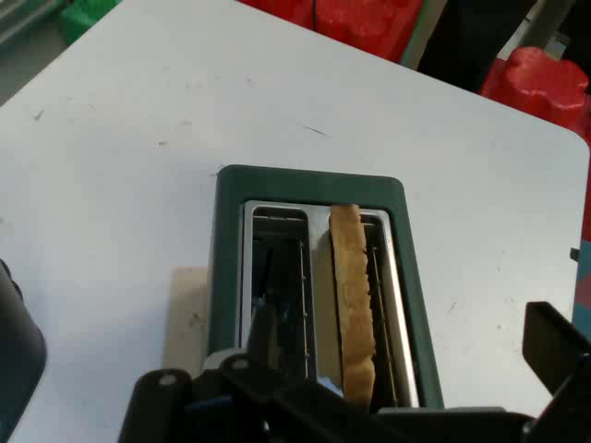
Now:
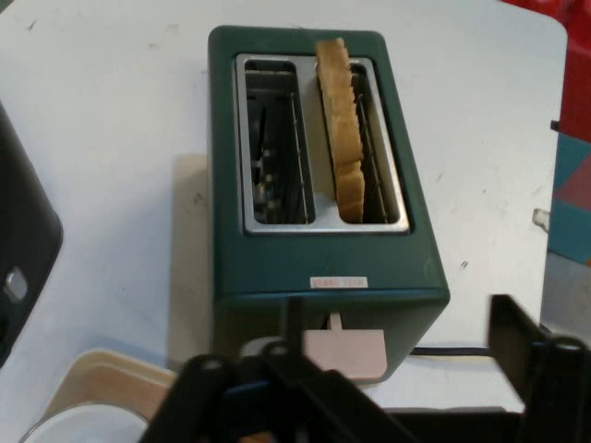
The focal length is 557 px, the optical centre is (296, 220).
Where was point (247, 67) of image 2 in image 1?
[255, 213]
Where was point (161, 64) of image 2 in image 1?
[169, 164]
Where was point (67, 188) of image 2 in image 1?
[56, 302]
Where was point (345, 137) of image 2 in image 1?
[357, 332]
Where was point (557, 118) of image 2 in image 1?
[577, 244]
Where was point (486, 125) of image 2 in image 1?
[502, 250]
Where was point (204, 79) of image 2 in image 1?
[212, 183]
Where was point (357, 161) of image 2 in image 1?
[369, 354]
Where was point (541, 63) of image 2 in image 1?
[561, 183]
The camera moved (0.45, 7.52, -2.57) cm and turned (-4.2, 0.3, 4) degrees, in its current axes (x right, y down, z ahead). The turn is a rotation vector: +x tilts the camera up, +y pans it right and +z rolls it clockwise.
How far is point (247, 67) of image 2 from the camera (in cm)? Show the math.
Same point in image 1: (255, 213)
Lens distortion: small
Without the rotation = (255, 213) rotated by (4.2, -0.3, -4) degrees = (250, 175)
Parallax in y = 175 − 67 = 108 px
Pixels from centre = 175 − 220 = -45 px
Depth = (focal length × move down − pixels from centre × move ahead) / parallax = (557 × 7.52 − (-45) × (-2.57)) / 108 = (4188.64 − 115.65) / 108 = 4072.99 / 108 = 37.7 cm
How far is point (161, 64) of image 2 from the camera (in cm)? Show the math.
Same point in image 1: (169, 164)
Lens distortion: small
Without the rotation = (169, 164) rotated by (4.2, -0.3, -4) degrees = (160, 132)
Parallax in y = 132 − 64 = 68 px
Pixels from centre = 132 − 220 = -88 px
Depth = (focal length × move down − pixels from centre × move ahead) / parallax = (557 × 7.52 − (-88) × (-2.57)) / 68 = (4188.64 − 226.16) / 68 = 3962.48 / 68 = 58.3 cm
